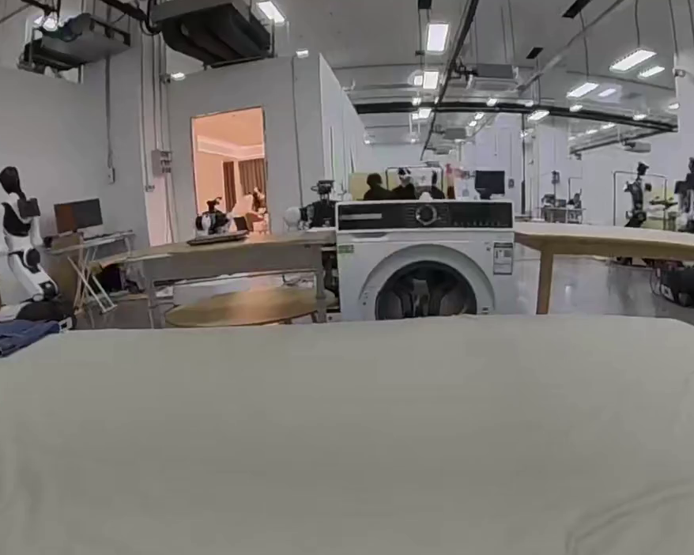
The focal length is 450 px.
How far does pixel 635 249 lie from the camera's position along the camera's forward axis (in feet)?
4.381

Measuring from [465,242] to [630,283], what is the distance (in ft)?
14.754

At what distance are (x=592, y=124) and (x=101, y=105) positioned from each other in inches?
307.98

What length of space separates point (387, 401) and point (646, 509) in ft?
1.181

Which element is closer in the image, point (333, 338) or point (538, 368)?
point (538, 368)

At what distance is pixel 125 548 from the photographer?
12.04 inches

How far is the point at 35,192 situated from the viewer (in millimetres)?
4609

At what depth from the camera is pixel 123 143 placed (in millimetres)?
5701

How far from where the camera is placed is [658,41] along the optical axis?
19.554 feet

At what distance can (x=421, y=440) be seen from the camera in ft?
1.569

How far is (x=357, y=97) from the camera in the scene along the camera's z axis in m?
8.546

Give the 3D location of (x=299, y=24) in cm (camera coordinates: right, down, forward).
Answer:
(-97.1, -508.9, 820.8)

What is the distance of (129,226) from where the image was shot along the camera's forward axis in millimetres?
5852

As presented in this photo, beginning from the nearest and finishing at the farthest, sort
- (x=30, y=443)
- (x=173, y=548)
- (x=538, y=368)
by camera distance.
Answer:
(x=173, y=548)
(x=30, y=443)
(x=538, y=368)

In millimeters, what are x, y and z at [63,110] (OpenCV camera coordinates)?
(-3696, -2379, 5039)

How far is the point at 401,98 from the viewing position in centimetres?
834.5

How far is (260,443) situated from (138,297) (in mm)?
5107

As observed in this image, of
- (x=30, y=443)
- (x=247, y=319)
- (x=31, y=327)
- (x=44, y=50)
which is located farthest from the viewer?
(x=44, y=50)

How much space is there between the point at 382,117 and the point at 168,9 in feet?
14.429

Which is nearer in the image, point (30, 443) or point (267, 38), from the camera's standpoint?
point (30, 443)

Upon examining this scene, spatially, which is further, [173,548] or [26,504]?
[26,504]

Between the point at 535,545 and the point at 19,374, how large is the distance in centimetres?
98.8

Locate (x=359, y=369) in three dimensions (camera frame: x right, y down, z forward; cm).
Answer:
(2.0, 14.9, 72.0)
